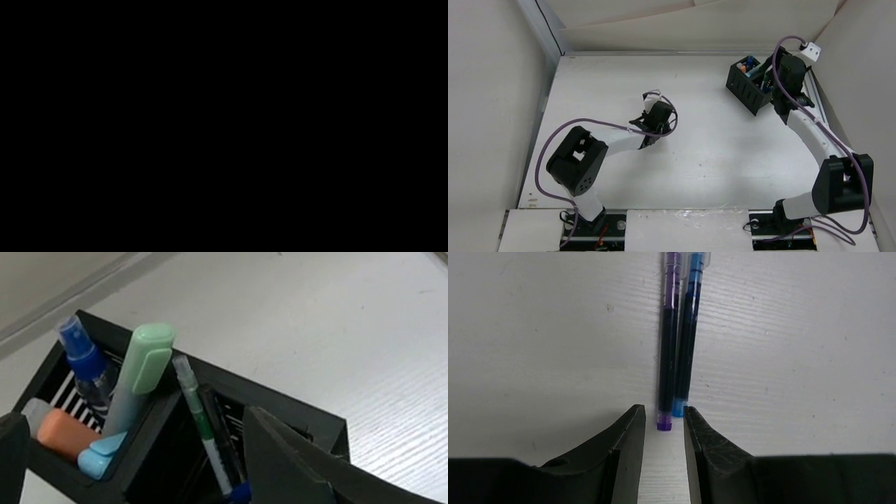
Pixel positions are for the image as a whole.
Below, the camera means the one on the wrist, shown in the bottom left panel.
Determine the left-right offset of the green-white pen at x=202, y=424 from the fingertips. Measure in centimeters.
3.4 cm right
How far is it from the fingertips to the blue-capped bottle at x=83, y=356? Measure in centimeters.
16.7 cm
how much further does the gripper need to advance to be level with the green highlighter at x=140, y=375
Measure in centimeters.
8.2 cm
